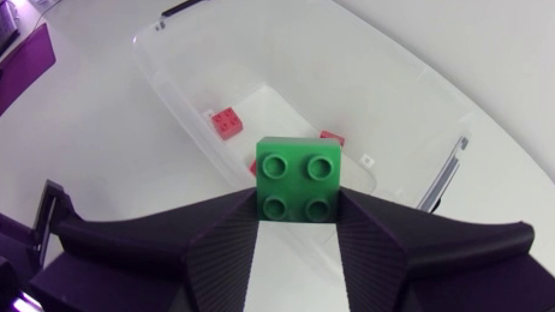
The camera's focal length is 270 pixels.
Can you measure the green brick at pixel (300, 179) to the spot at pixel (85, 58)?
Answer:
Around 56.0cm
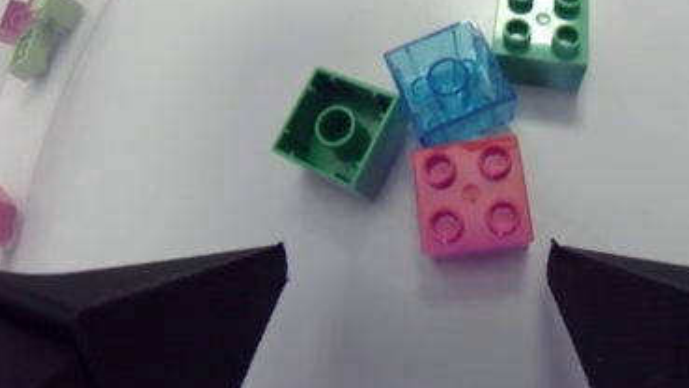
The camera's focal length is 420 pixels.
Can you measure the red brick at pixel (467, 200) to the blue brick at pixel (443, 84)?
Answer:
Around 3.7cm
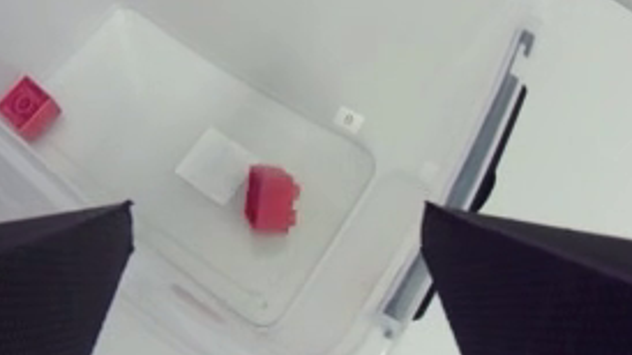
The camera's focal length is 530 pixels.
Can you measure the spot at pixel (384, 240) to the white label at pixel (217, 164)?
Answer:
Around 11.5cm
